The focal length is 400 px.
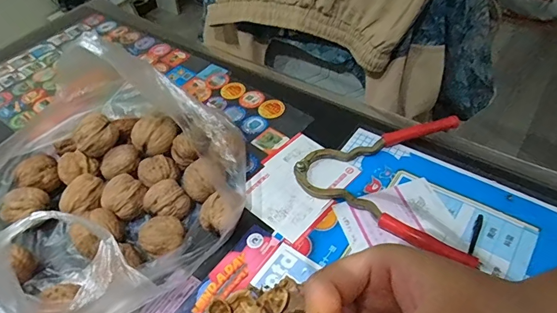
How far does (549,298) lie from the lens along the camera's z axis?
18.2cm

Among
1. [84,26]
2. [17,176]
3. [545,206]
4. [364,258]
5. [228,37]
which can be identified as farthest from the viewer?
[228,37]

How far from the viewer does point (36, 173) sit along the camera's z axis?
0.382 metres

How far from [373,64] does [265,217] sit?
38.0 centimetres

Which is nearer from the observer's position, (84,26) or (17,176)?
(17,176)

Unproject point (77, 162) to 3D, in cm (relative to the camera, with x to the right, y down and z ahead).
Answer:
(-18.9, 0.6, 38.1)

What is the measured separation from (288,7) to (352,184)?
422 mm

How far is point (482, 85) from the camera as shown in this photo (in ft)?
2.449

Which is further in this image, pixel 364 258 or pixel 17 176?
pixel 17 176

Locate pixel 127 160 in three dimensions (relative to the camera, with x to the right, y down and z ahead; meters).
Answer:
(-0.143, 0.003, 0.382)

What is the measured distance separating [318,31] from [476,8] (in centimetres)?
26.2

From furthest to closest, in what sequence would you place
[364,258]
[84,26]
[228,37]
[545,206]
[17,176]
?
[228,37], [84,26], [17,176], [545,206], [364,258]

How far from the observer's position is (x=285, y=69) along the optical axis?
78.9 centimetres

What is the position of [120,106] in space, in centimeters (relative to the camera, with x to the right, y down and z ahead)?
(-15.8, -5.0, 40.2)

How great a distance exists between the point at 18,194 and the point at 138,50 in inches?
11.17

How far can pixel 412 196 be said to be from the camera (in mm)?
360

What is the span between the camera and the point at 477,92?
0.745 m

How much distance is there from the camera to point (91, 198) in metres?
0.358

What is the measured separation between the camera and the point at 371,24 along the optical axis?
2.058 ft

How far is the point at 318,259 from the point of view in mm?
330

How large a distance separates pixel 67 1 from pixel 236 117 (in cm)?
176.8

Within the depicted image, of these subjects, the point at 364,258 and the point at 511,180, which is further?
the point at 511,180

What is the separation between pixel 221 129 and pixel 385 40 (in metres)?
0.334
